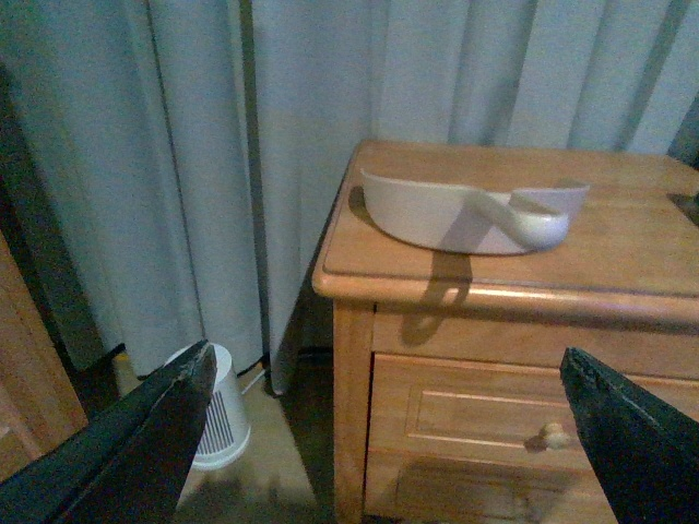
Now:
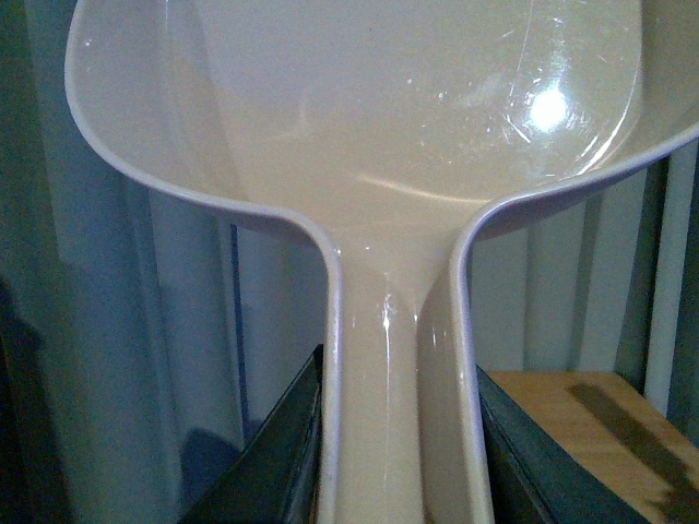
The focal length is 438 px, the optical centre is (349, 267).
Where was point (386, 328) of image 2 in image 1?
moved
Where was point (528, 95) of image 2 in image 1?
out of view
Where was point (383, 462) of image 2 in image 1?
moved
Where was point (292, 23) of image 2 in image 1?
out of view
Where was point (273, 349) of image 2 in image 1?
[293, 117]
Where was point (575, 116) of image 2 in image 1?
out of view
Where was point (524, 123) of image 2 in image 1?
out of view
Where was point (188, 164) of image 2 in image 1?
out of view
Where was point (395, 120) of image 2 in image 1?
out of view
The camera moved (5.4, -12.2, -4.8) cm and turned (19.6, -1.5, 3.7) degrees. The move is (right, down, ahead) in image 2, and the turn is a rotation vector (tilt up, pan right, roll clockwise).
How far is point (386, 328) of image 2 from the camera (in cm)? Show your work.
Match in image 1: it moved, so can't triangulate
Depth by eye ≈ 9.5 cm
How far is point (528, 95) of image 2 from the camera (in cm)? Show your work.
Match in image 1: out of view, so can't triangulate
Depth by eye ≈ 16.9 cm
